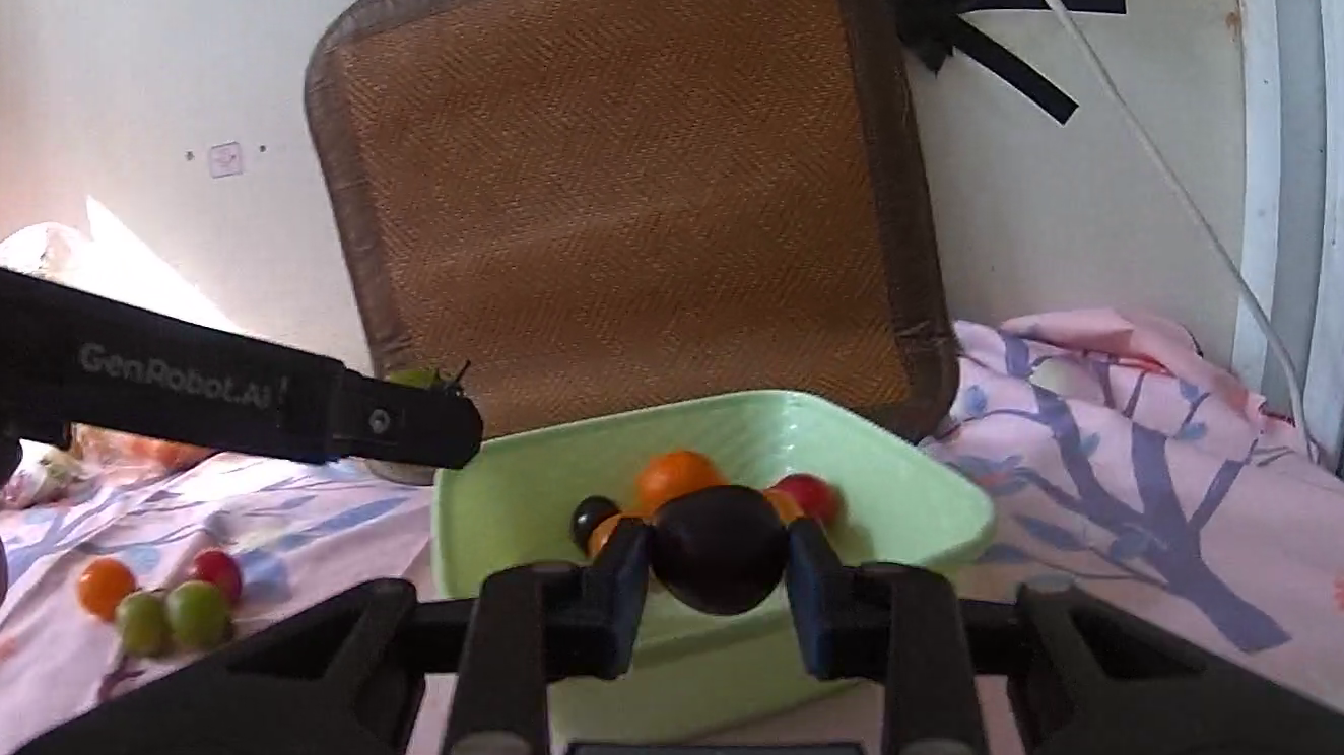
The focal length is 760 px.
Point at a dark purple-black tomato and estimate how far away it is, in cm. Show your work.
Pixel: (717, 541)
Edges: (719, 486), (719, 614)
Apparent size = 614 - 486 = 128 px
Real size ≈ 2.4 cm
Distance from the camera = focal length · real size / apparent size = 760 · 2.4 / 128 = 14.2 cm
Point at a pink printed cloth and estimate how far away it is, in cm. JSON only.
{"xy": [1139, 477], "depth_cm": 32.7}
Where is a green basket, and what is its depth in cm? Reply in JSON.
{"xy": [699, 674], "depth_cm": 19.0}
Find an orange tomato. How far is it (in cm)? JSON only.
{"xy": [108, 582], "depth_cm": 25.8}
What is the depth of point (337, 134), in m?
0.452
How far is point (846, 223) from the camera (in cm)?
44.4
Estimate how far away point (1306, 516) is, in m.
0.260
